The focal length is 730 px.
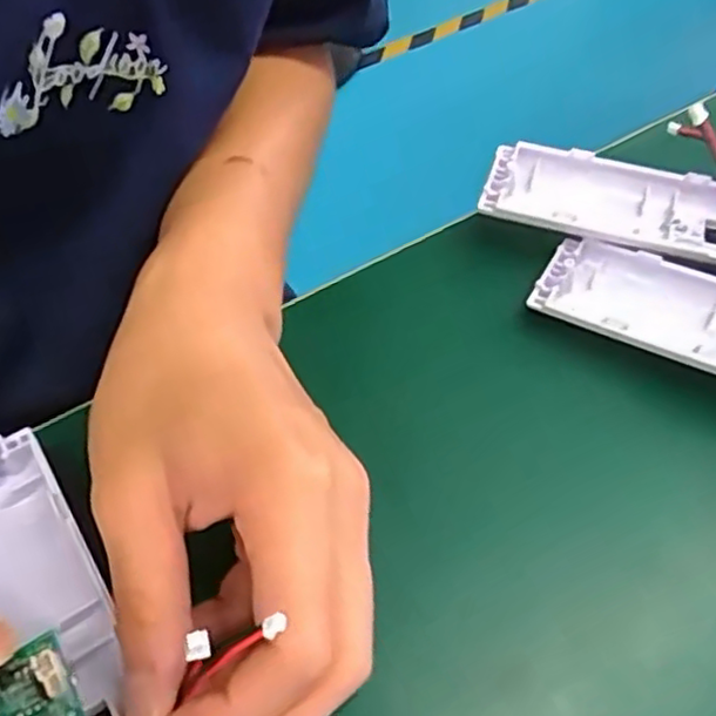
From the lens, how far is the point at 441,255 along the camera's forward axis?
0.380 m

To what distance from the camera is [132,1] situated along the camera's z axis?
26.8 cm

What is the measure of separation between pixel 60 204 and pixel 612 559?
1.029ft

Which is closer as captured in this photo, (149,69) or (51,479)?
(51,479)

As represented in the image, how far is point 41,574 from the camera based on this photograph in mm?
241

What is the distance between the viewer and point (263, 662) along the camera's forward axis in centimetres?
17.9

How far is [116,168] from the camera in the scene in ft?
0.999

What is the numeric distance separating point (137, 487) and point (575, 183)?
22.2 cm

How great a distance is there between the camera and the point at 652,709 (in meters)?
0.381

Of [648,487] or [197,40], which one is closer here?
[197,40]

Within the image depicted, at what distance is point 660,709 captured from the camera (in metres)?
0.378

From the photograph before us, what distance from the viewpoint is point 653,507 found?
13.69 inches

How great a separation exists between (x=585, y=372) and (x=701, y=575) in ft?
0.372

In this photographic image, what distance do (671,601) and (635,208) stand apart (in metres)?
0.198

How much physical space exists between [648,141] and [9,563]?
1.014ft

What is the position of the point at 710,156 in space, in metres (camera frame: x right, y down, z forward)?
(0.146, -0.083, 0.292)

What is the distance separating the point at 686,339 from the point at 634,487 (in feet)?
0.341

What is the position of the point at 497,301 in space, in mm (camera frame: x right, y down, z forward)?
(71, -29, 362)

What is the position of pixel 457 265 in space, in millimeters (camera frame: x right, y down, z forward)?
(52, -48, 377)

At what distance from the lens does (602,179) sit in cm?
31.5

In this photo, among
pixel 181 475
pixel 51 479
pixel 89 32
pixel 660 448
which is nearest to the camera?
pixel 181 475

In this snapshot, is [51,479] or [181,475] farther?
[51,479]

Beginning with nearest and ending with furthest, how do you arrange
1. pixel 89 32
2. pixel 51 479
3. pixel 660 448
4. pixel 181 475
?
pixel 181 475, pixel 51 479, pixel 89 32, pixel 660 448
